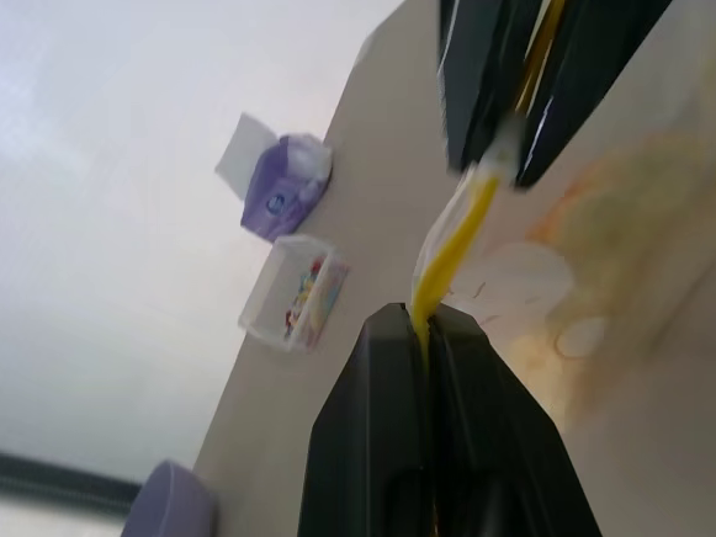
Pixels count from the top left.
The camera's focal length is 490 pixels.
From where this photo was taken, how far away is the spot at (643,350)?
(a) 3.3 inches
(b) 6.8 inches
b
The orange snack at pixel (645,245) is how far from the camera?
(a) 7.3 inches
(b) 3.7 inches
a
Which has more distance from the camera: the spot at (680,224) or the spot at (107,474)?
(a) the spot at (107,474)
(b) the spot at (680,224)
a
